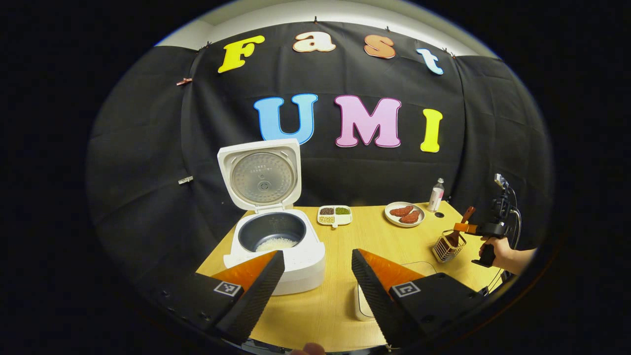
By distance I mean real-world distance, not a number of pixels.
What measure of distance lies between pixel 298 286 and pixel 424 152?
0.92 m

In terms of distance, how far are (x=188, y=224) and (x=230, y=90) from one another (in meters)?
0.92

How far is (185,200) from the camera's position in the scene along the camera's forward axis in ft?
2.24

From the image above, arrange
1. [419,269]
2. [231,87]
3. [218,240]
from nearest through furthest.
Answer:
[419,269] < [231,87] < [218,240]

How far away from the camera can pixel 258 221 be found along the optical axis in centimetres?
47.0

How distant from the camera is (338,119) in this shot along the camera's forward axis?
70.9 cm

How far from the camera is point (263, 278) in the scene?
0.290ft

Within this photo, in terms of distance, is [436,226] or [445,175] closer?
[436,226]

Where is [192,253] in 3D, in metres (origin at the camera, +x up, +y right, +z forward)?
(-0.521, -0.770, 0.653)

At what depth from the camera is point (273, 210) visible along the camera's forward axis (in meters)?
0.51

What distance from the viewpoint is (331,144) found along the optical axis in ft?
2.48

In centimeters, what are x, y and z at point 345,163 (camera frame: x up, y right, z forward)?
(9.5, 15.4, 78.6)

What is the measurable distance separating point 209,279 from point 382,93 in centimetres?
91.6

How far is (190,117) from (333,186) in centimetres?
98.7

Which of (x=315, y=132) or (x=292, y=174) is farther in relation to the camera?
(x=315, y=132)

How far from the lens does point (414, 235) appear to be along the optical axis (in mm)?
507

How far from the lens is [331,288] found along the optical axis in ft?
1.08

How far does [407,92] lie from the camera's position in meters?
0.62

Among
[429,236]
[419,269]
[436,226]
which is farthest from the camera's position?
[436,226]

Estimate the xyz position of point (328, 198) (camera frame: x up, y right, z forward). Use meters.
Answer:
(-0.116, 0.072, 0.859)

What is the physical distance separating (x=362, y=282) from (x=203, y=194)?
101.1 cm

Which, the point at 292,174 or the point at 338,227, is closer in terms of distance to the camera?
the point at 292,174

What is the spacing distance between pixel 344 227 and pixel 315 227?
123mm
